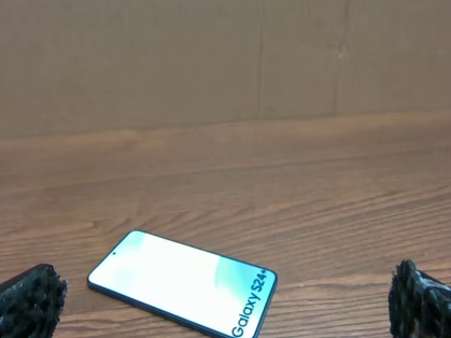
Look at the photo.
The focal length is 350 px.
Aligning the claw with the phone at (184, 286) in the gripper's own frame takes 2 in to the left and 6 in down.
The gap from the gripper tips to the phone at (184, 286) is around 9 in.
